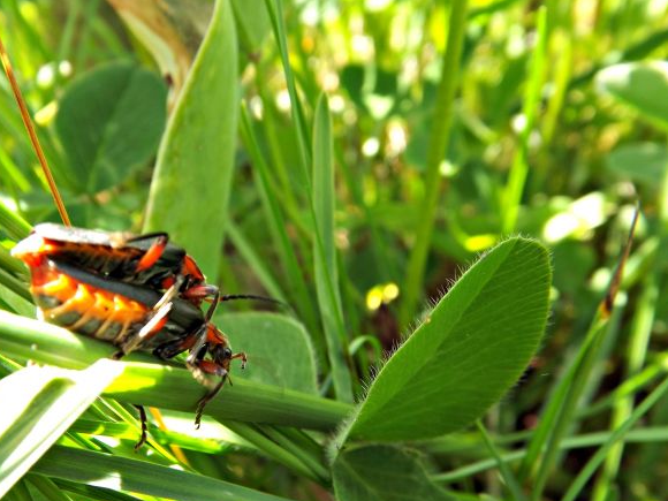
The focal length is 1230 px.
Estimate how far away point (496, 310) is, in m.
0.073
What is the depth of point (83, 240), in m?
0.065
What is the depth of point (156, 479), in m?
0.068
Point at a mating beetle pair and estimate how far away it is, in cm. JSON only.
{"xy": [129, 296], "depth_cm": 6.7}
